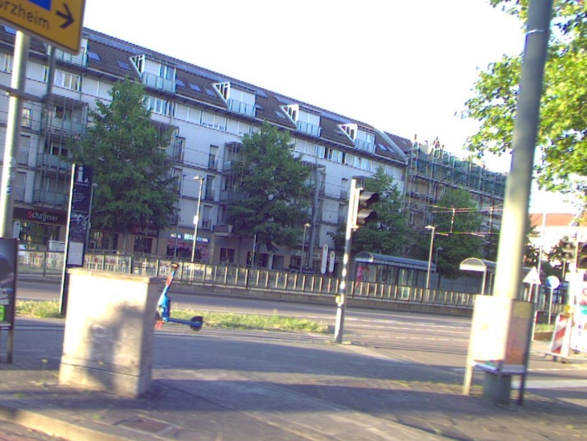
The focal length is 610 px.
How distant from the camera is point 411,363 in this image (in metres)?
11.6

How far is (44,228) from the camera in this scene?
46196mm

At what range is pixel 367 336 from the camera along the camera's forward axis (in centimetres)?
1644

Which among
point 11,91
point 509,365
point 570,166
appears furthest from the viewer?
point 570,166

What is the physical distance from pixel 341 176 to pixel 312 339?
188 ft

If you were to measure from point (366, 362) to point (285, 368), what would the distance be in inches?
106

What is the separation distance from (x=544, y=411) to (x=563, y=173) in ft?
30.4

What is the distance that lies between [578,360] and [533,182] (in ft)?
38.9

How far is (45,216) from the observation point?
4570cm

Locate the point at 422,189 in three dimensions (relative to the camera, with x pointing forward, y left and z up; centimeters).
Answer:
(8010, -1563, 354)

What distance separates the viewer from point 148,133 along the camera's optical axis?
4272 centimetres

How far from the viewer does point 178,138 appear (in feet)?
181

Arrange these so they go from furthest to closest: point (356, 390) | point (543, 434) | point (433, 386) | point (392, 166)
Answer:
1. point (392, 166)
2. point (433, 386)
3. point (356, 390)
4. point (543, 434)

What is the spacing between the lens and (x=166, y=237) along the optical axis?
5380 cm

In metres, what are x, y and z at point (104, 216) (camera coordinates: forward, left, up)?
(43.15, 13.91, 0.33)

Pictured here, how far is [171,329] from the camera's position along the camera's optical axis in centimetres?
1090

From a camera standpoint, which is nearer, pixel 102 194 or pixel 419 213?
pixel 102 194

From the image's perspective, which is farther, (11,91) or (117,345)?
(11,91)

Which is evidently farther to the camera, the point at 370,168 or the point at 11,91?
the point at 370,168

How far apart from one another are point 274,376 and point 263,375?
0.15 meters

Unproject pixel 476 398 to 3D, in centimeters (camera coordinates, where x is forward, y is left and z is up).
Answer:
(782, -222, -213)

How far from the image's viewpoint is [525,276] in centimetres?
801

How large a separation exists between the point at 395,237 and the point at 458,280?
20.2 metres
